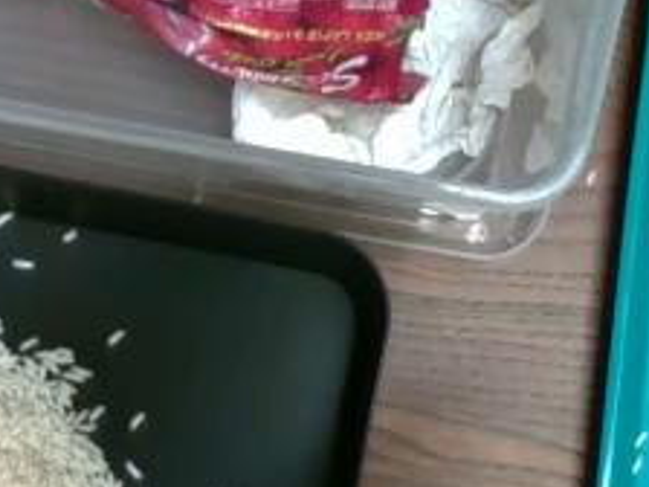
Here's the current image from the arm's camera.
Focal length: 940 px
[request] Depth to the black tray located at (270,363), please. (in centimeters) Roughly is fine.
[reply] 33
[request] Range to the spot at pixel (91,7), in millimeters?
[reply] 345
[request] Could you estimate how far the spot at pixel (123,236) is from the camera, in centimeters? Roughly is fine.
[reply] 34
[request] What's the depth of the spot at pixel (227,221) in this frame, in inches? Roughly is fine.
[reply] 13
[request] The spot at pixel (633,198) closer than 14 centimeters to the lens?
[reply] No.
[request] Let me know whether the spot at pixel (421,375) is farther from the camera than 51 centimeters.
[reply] No.
